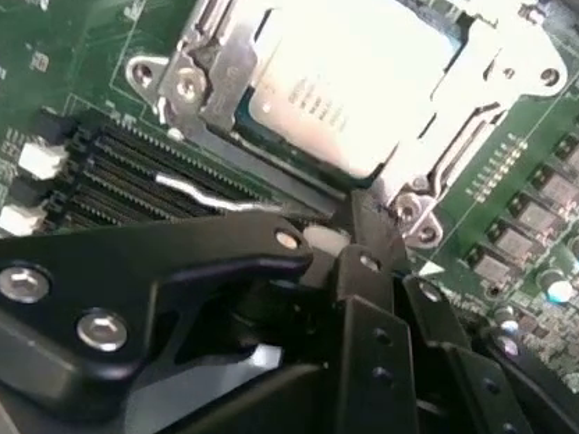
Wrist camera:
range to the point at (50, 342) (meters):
0.066
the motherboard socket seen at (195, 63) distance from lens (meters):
0.148
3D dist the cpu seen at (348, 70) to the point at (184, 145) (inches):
2.1
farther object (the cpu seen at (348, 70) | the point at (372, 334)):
cpu seen at (348, 70)
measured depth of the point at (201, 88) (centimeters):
15.0
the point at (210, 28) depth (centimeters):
14.4
